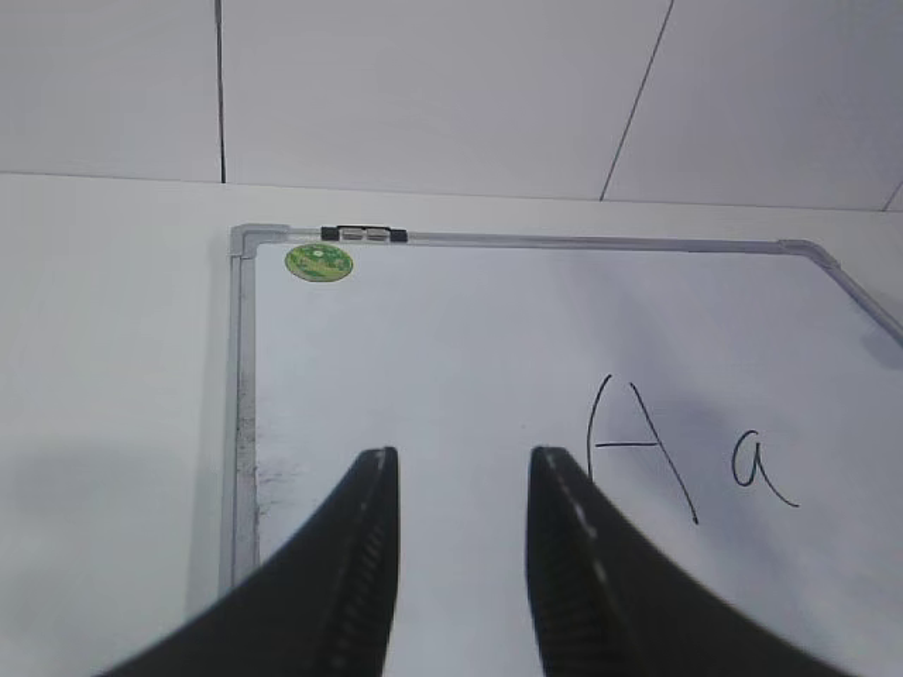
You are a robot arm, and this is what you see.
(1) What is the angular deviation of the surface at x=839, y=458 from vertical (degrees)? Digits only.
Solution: 90
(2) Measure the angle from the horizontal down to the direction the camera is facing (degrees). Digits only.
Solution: 40
